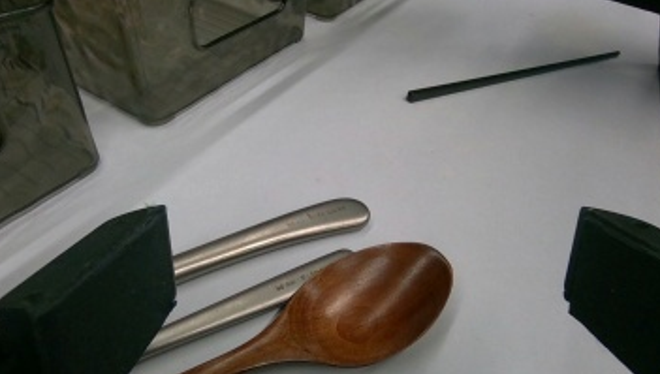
Operator: Which sits closer to the camera, pixel (435, 15) or the wooden spoon at (358, 307), in this frame?
Robot: the wooden spoon at (358, 307)
Operator: How far from the camera would you say pixel (309, 155) is?
Robot: 0.223 m
Operator: How far away does pixel (581, 369) sit from the point where this was shot?
Robot: 0.155 m
